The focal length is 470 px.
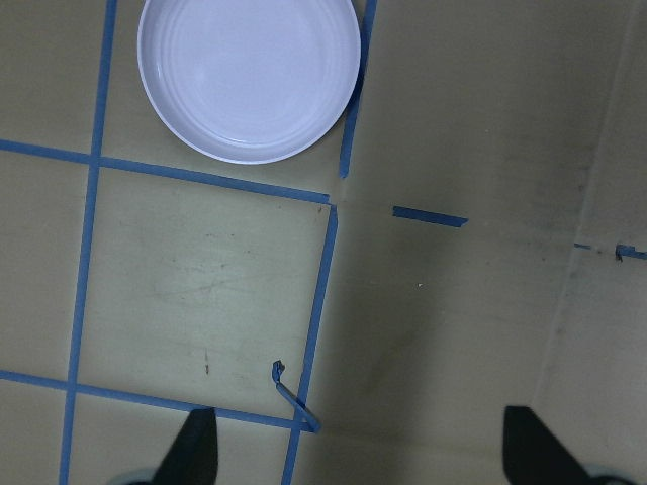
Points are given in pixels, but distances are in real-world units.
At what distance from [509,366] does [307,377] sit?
0.209 m

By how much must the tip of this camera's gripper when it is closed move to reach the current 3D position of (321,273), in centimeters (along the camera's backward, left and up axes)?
(-31.2, 1.8, 2.7)

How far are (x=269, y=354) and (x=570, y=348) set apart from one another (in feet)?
1.017

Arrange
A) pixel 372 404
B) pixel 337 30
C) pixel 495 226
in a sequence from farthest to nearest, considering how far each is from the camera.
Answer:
pixel 372 404 > pixel 495 226 > pixel 337 30

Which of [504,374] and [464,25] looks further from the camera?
[504,374]

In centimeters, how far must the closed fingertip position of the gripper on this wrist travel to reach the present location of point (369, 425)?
36.3

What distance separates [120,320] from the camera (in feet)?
1.586

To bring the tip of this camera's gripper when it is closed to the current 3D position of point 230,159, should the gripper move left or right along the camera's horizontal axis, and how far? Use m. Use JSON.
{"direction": "left", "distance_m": 0.102}

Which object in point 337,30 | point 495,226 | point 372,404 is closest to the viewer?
point 337,30

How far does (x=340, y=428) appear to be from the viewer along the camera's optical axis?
496 mm

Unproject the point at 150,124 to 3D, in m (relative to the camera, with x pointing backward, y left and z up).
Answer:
(-0.454, 0.173, 0.114)

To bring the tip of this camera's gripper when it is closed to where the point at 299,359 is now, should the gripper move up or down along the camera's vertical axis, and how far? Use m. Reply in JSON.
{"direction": "down", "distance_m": 0.064}

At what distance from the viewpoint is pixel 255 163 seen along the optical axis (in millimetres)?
429

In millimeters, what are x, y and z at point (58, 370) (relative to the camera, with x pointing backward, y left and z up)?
(-493, 285, -136)

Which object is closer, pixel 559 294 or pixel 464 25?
pixel 464 25

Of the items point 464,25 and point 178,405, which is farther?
point 178,405

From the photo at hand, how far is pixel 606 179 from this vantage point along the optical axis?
45.4cm

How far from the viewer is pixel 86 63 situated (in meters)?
0.446

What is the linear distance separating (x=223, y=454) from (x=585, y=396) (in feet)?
1.270

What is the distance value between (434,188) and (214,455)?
0.364 metres

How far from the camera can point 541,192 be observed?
457 millimetres

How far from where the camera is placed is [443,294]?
1.553 feet

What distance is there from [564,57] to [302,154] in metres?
0.263

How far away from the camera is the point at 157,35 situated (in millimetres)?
427

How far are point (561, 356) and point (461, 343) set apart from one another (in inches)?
4.10

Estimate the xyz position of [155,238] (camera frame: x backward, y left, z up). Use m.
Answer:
(-0.470, 0.174, 0.003)

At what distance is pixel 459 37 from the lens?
43.7 centimetres
